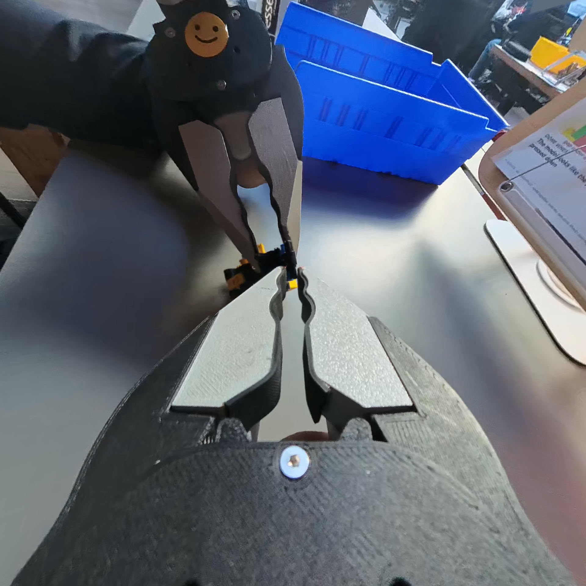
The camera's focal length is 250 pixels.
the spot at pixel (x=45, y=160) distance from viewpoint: 83.3 cm
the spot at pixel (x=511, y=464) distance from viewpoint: 19.8 cm
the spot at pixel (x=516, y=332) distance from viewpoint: 27.6 cm
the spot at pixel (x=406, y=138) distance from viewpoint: 32.6 cm
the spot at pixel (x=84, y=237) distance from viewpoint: 20.6 cm
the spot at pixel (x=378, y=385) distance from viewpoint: 7.0 cm
